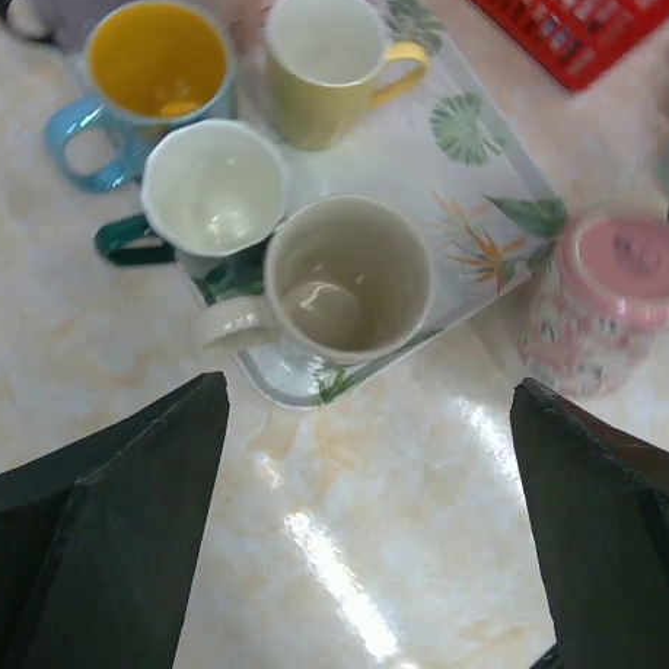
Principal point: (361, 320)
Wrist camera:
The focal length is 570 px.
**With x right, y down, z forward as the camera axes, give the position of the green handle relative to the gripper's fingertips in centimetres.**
(-14.3, -6.6, 17.8)

